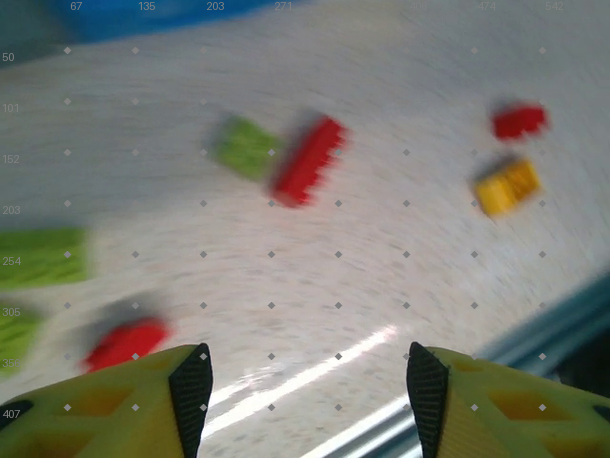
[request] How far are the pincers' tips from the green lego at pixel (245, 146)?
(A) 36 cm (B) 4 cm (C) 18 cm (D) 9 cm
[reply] (C) 18 cm
